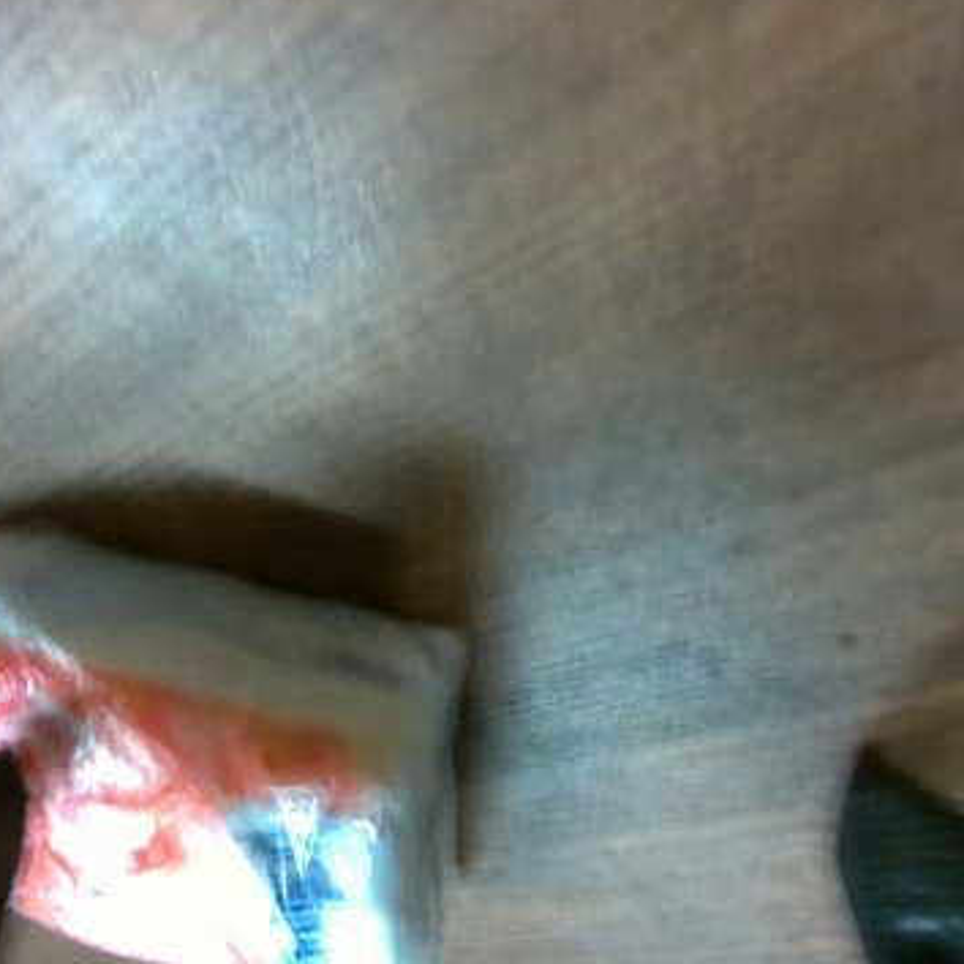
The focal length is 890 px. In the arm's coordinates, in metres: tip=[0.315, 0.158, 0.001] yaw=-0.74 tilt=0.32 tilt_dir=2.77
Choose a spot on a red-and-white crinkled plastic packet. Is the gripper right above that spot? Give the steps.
Red-and-white crinkled plastic packet: pixel (216, 709)
Going straight down, the gripper lands at: (433, 794)
Gap right in the image ≈ -0.023 m
Gap up in the image ≈ 0.010 m
Image right, in the arm's axes = (cos(yaw), sin(yaw)) = (cos(-0.74), sin(-0.74)) = (0.738, -0.674)
Image up, in the arm's axes = (-sin(yaw), cos(yaw)) = (0.674, 0.738)
Move = gap right × image right + gap up × image up = -0.023 × (0.738, -0.674) + 0.010 × (0.674, 0.738) = (-0.010, 0.023) m
Goal = tip + move = (0.315, 0.158) + (-0.010, 0.023) = (0.305, 0.181) m
Length of the move = √((-0.010)² + 0.023²) = 0.025 m
Lined up (within 0.02 m)? 0.025 ≥ 0.02, so no
